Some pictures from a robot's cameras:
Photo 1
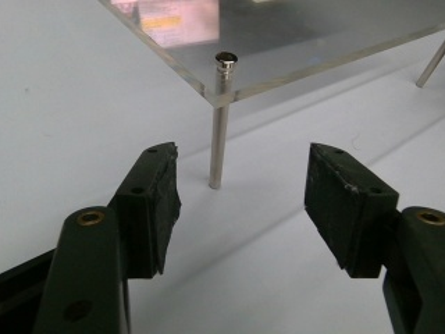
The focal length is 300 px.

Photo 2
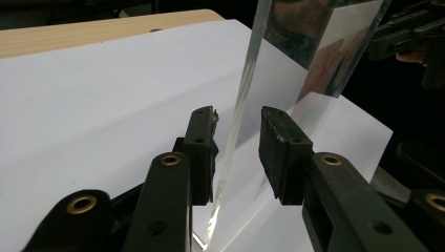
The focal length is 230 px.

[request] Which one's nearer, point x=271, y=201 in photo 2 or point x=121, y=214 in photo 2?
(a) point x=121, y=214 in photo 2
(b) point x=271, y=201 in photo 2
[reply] (a) point x=121, y=214 in photo 2
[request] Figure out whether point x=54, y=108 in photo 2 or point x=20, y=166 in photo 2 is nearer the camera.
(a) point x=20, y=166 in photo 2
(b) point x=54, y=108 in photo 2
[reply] (a) point x=20, y=166 in photo 2
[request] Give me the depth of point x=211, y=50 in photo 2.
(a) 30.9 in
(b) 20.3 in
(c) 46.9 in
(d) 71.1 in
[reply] (b) 20.3 in
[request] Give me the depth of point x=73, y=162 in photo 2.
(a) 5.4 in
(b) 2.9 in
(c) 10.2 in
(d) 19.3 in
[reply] (c) 10.2 in
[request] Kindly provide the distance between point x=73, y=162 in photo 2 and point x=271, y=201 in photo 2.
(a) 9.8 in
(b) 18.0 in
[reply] (a) 9.8 in
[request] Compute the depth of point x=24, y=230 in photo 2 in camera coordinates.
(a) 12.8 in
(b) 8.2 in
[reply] (b) 8.2 in
